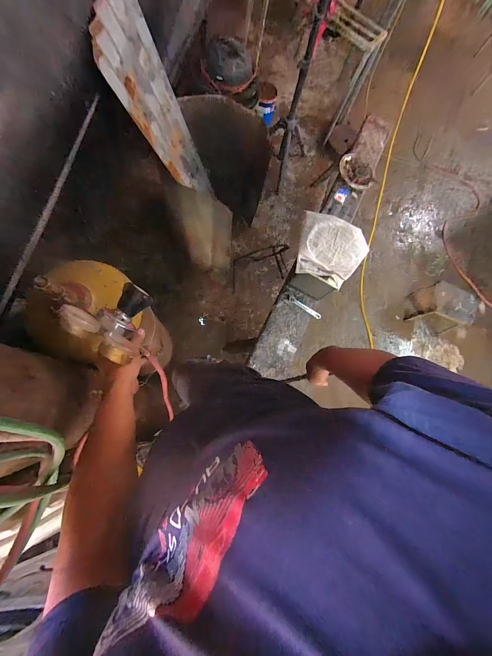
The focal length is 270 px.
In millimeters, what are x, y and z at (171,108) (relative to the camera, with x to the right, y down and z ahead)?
(-293, -859, 1044)

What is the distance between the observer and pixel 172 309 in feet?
5.338

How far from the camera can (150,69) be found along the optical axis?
0.908 m

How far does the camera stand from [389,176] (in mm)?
1828

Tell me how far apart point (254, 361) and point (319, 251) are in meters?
0.504

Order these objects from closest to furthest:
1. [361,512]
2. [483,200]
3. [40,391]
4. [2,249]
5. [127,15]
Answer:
[361,512] → [40,391] → [2,249] → [127,15] → [483,200]

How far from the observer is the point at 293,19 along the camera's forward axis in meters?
1.648

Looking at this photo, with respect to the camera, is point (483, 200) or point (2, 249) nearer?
point (2, 249)

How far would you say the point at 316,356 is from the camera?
2.198 ft

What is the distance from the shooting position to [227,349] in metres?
1.518

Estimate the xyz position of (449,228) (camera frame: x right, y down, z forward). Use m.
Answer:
(1.416, -0.693, 1.857)

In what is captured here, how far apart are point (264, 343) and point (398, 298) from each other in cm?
122.1

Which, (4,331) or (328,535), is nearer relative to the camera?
(328,535)

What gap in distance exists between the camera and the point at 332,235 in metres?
1.047

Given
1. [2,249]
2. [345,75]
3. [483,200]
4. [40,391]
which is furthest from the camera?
[483,200]

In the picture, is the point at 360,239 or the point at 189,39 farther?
the point at 189,39

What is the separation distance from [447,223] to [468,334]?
0.790 meters

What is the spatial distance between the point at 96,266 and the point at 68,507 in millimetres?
508

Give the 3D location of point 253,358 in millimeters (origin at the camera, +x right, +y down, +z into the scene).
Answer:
(29, 126, 1101)

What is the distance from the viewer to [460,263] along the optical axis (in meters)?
1.822

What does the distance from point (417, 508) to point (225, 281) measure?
1.472 meters

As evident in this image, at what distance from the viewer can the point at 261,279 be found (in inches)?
63.86

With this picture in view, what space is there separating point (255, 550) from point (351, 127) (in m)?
2.223
